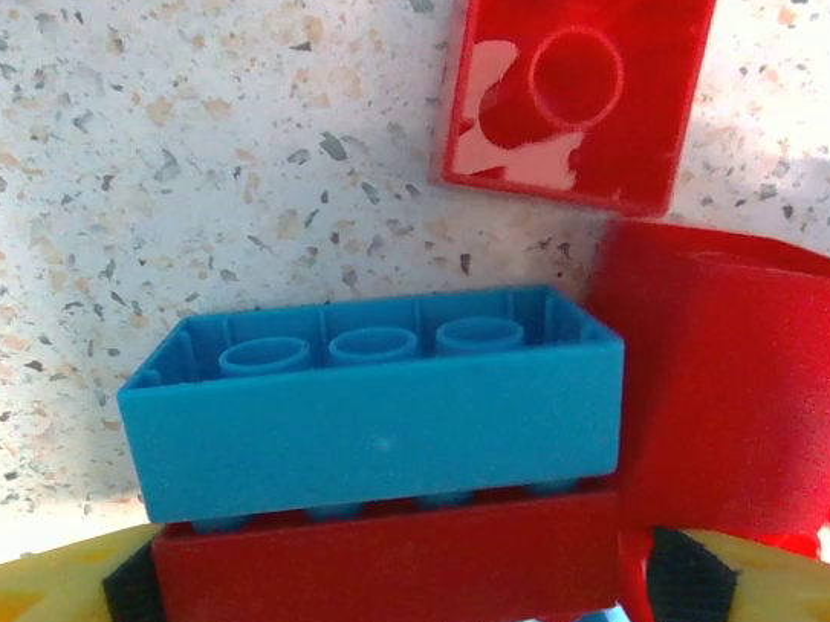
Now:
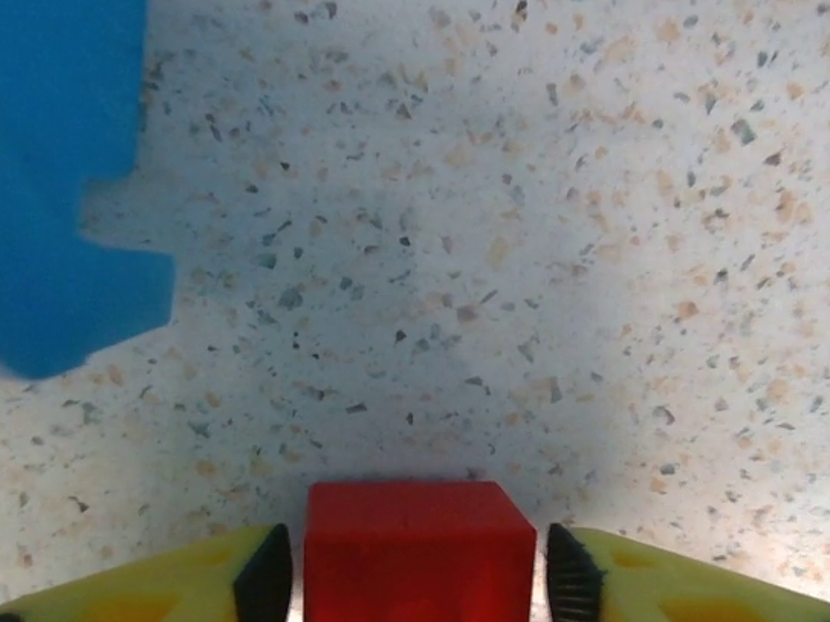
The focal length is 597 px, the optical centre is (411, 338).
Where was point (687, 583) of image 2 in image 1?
on the gripper
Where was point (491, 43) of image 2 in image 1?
out of view
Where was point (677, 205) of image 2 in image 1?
out of view
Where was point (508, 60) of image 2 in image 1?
out of view
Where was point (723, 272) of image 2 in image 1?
out of view
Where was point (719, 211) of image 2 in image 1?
out of view
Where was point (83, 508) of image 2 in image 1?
out of view
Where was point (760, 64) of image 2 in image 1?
out of view
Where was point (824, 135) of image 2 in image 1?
out of view
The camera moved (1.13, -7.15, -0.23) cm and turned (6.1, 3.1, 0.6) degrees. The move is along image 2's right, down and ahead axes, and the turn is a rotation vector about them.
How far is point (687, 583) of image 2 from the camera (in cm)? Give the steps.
Same point in image 1: it moves with the camera, so can't triangulate
Depth ≈ 7.0 cm
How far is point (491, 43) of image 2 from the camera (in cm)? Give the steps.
Same point in image 1: out of view, so can't triangulate
Depth ≈ 9.6 cm
